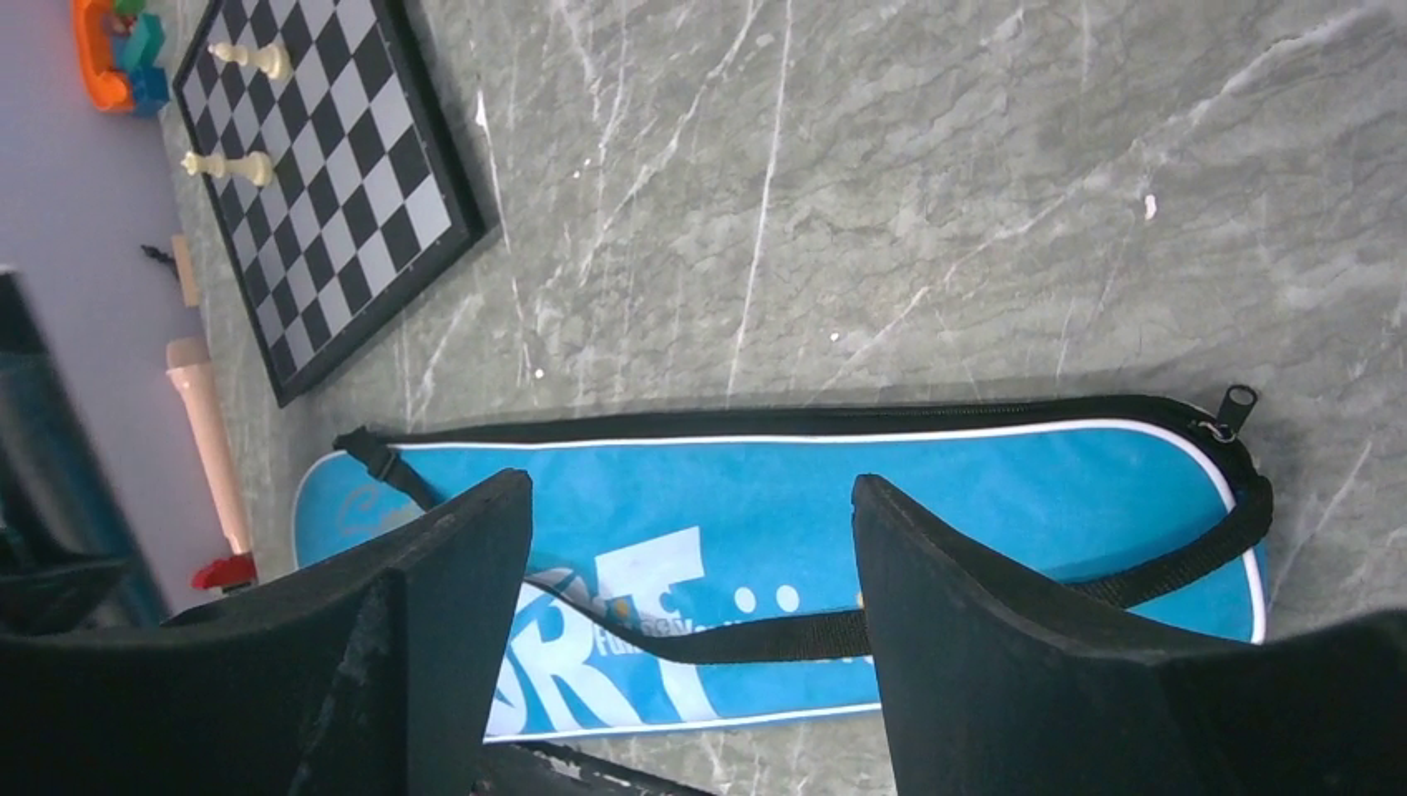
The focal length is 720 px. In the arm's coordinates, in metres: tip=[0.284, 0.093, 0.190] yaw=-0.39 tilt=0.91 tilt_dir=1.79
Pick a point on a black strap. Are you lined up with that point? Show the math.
Black strap: at (813, 637)
Spot straight below the gripper: (970, 382)
Gap right in the picture ≈ -0.048 m
Gap up in the picture ≈ -0.110 m
Picture right, in the arm's axes = (cos(yaw), sin(yaw)) = (cos(-0.39), sin(-0.39)) = (0.925, -0.380)
Picture up, in the arm's axes = (-sin(yaw), cos(yaw)) = (0.380, 0.925)
Move = gap right × picture right + gap up × picture up = -0.048 × (0.925, -0.380) + (-0.110) × (0.380, 0.925) = (-0.086, -0.084) m
Goal = tip + move = (0.284, 0.093) + (-0.086, -0.084) = (0.198, 0.009) m
Distance to move = √((-0.086)² + (-0.084)²) = 0.120 m
Lined up (within 0.02 m)? 0.120 ≥ 0.02, so no
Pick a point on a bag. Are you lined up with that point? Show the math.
Bag: at (691, 617)
Spot straight below the gripper: (970, 382)
Gap right in the picture ≈ -0.120 m
Gap up in the picture ≈ -0.125 m
Picture right, in the arm's axes = (cos(yaw), sin(yaw)) = (cos(-0.39), sin(-0.39)) = (0.925, -0.380)
Picture up, in the arm's axes = (-sin(yaw), cos(yaw)) = (0.380, 0.925)
Move = gap right × picture right + gap up × picture up = -0.120 × (0.925, -0.380) + (-0.125) × (0.380, 0.925) = (-0.159, -0.070) m
Goal = tip + move = (0.284, 0.093) + (-0.159, -0.070) = (0.125, 0.023) m
Distance to move = √((-0.159)² + (-0.070)²) = 0.174 m
Lined up (within 0.02 m)? 0.174 ≥ 0.02, so no
